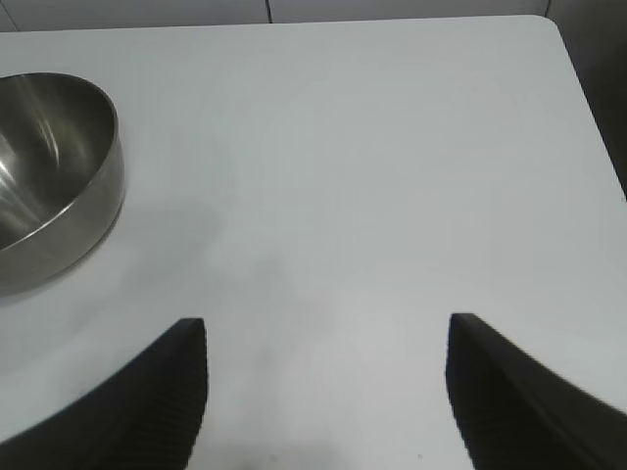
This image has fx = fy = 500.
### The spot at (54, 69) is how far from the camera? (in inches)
23.0 in

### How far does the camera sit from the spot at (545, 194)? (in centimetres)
43.7 cm

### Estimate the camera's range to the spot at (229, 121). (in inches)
20.3 in

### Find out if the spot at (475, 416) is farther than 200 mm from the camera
no

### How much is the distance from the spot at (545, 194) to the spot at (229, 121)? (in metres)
0.307 m

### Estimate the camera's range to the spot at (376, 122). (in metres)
0.507 m

